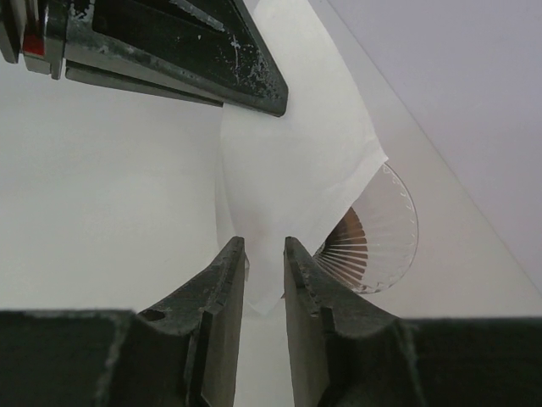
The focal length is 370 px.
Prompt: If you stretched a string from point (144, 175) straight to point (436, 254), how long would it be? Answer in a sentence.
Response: A straight line from point (144, 175) to point (436, 254) would be 16.7 in long.

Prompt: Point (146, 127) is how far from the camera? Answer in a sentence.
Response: The distance between the lens and point (146, 127) is 16.5 in.

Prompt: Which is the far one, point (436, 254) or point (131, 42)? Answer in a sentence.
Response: Measured from the camera, the farther of point (436, 254) and point (131, 42) is point (436, 254).

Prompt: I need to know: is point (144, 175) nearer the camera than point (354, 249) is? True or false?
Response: false

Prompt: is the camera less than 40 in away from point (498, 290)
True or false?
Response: true

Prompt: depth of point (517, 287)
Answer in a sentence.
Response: The camera's distance to point (517, 287) comes out to 23.5 in.

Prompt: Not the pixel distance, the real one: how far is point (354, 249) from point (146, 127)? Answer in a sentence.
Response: Between point (354, 249) and point (146, 127), the distance is 10.9 in.

